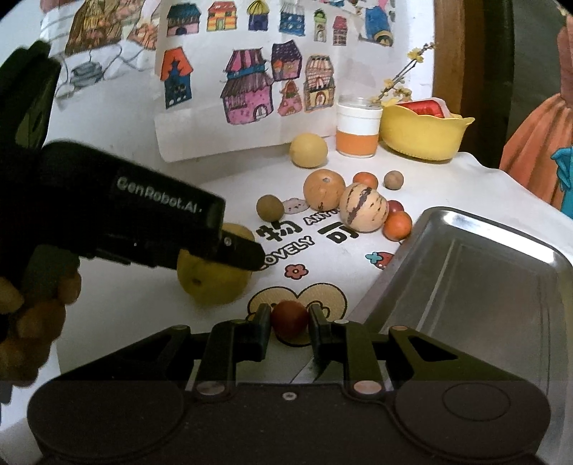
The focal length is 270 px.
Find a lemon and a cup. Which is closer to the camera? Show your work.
Lemon: pixel (308, 150), depth ≈ 38.6 cm
Cup: pixel (358, 132), depth ≈ 43.0 cm
Depths: 38.6 < 43.0
Closer: lemon
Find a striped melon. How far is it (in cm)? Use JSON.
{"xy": [364, 208], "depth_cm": 23.8}
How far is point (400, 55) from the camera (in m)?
0.48
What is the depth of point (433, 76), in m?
0.49
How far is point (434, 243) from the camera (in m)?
0.25
